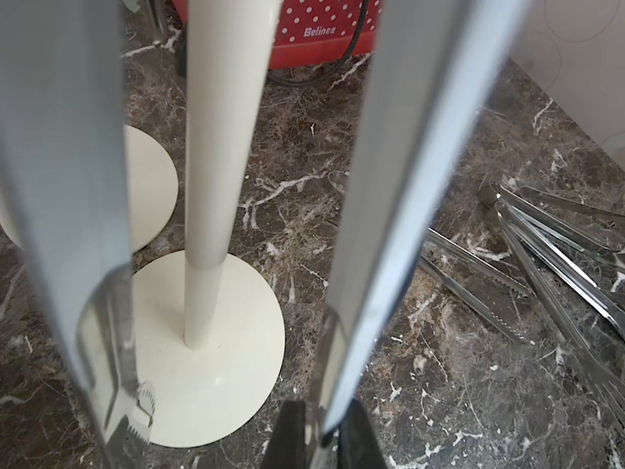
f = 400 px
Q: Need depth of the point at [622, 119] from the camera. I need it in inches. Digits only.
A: 23.6
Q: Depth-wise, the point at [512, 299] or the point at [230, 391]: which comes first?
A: point at [230, 391]
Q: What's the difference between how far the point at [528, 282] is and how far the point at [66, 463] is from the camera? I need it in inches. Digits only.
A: 5.9
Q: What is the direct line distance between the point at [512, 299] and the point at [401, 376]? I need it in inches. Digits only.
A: 6.2
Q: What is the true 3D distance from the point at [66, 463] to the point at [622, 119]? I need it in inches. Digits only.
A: 31.0
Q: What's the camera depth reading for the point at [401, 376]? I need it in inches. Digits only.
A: 13.9
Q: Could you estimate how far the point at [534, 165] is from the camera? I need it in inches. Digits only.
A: 20.5
